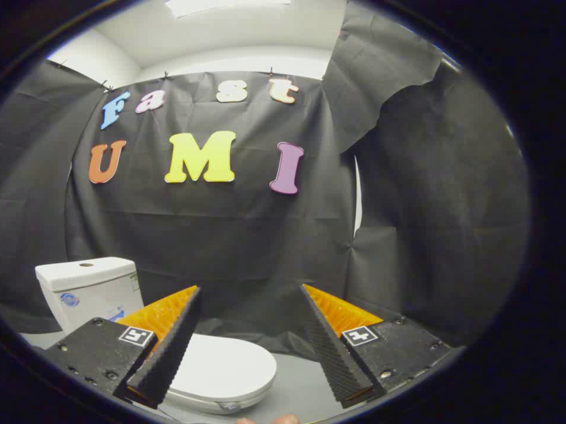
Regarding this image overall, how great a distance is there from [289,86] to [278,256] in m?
1.201

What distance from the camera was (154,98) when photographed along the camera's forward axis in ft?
2.637

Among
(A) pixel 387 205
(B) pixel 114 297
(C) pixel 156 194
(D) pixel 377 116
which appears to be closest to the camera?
(B) pixel 114 297

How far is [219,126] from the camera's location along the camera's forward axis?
2.945 ft

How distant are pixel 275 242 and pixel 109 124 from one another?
55.89 inches

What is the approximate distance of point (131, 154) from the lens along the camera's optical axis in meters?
0.781

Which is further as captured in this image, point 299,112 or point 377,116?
point 299,112

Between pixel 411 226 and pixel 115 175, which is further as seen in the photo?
pixel 115 175

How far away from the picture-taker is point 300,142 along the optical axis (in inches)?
37.90

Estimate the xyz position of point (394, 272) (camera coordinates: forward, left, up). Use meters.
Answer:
(0.568, -0.419, -0.246)

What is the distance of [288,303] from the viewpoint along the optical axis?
3.011ft

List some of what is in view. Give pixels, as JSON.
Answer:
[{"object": "grey floor", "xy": [299, 383]}]

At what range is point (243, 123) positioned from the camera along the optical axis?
920mm

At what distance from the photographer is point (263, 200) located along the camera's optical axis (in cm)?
93.7

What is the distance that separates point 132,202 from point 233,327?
103.5cm

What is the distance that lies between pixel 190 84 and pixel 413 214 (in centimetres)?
145.1

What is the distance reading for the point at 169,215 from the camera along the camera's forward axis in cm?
84.8

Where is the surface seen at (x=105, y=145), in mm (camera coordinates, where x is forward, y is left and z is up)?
(717, 1095, 512)
